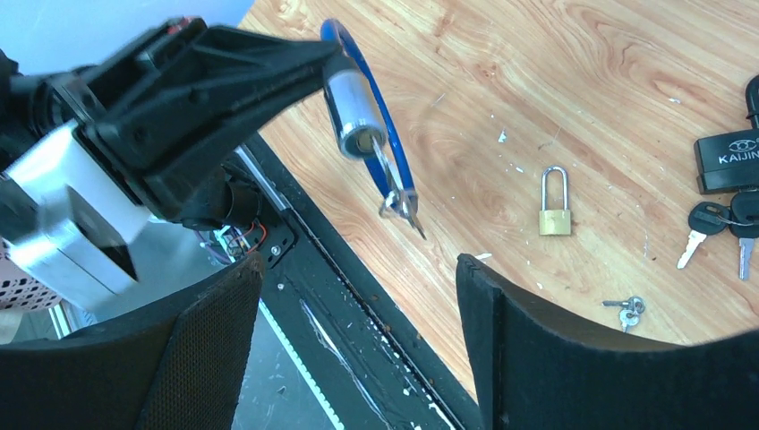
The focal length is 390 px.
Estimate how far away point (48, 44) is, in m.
0.55
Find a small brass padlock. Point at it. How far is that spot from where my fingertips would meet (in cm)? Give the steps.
Where the fingertips would meet: at (360, 263), depth ≈ 14.9 cm
Small brass padlock: at (554, 217), depth ≈ 38.9 cm
Forward = object depth - fingertip depth = 38.9 - 14.9 = 24.0 cm
Right of the fingertips ≈ 18.7 cm
Down from the fingertips ≈ -1.5 cm
Distance = sqrt(forward^2 + right^2 + down^2) = sqrt(24.0^2 + 18.7^2 + (-1.5)^2) = 30.5 cm
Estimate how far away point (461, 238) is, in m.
0.44
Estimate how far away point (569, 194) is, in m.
0.40
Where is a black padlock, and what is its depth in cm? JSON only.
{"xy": [726, 151], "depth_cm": 32.3}
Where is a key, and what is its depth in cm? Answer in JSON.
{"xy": [707, 217], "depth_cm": 33.6}
